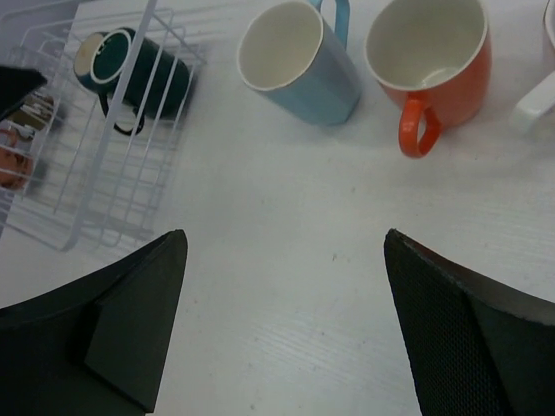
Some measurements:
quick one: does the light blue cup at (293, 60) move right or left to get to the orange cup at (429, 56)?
Right
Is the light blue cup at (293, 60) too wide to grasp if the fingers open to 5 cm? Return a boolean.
True
